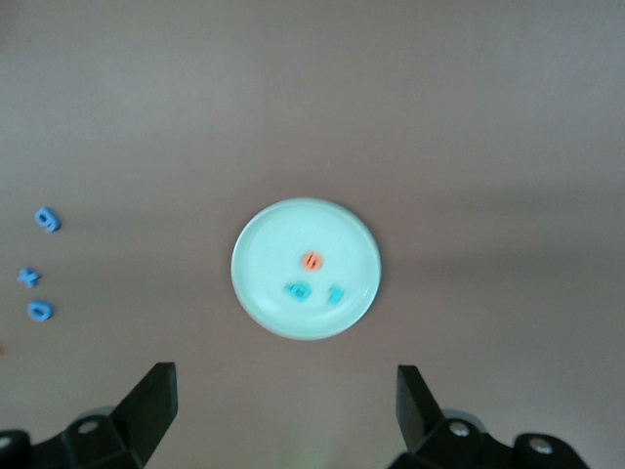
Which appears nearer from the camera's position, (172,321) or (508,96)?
(508,96)

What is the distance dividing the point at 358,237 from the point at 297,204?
0.301ft

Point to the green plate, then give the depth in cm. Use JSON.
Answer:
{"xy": [260, 293], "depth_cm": 53.6}

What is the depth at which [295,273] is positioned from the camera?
528 millimetres

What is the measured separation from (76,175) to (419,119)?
465 millimetres

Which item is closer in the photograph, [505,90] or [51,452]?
[51,452]

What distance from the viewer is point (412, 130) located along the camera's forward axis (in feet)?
1.526

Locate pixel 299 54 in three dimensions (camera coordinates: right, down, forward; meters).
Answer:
(-0.019, -0.218, 0.451)

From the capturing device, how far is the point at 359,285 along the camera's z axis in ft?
1.702

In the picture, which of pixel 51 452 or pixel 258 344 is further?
pixel 258 344

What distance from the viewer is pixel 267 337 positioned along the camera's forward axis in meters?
0.567

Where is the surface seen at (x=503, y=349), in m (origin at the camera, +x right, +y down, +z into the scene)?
(0.271, 0.163, 0.539)

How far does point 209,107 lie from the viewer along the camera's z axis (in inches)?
18.80

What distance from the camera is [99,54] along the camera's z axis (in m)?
0.470

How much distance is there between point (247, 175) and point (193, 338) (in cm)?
26.9

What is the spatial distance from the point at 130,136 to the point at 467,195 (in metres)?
0.446

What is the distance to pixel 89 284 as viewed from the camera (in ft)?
1.859

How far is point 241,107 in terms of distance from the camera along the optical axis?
474mm
